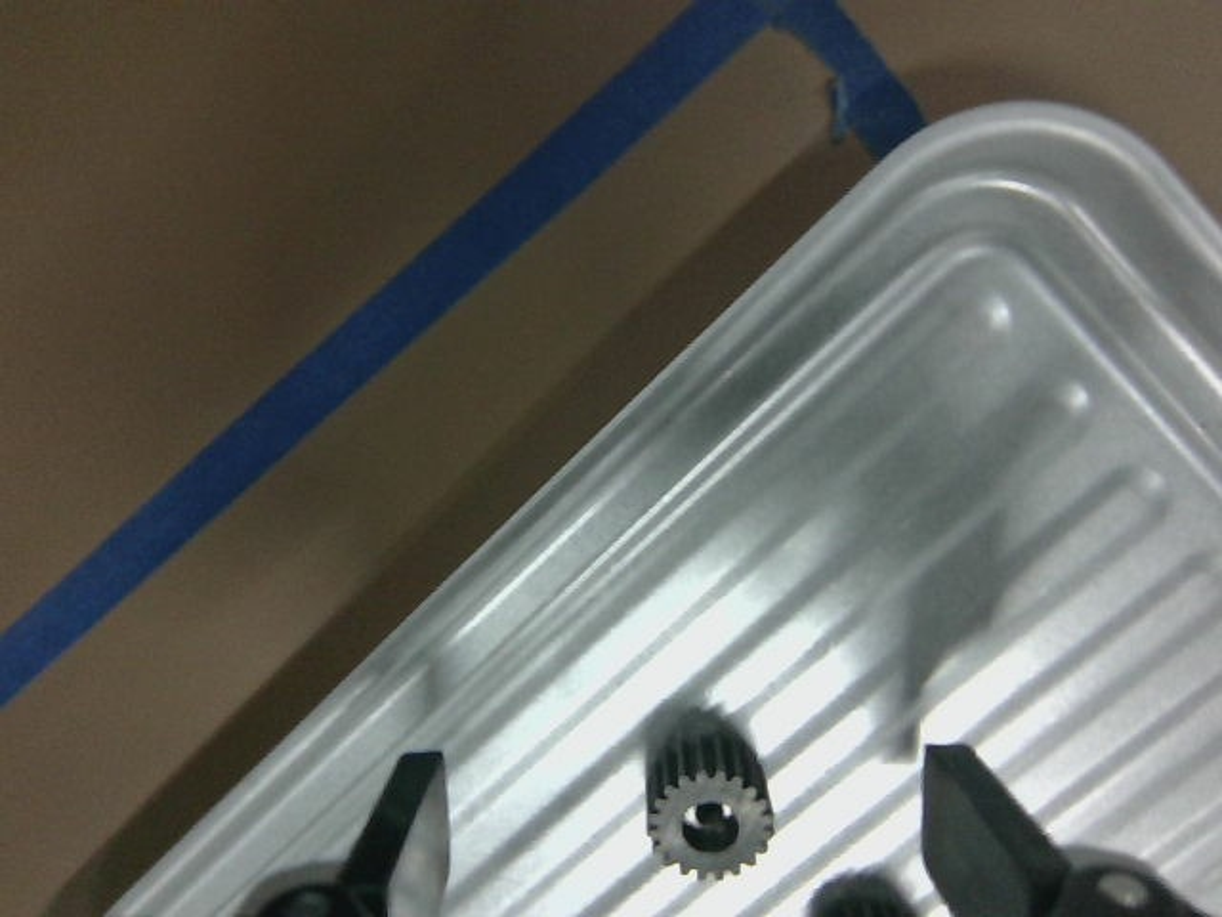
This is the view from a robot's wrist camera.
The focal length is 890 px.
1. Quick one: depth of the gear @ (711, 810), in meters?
I'd estimate 0.156m.
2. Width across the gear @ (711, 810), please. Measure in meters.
I'd put it at 0.020m.
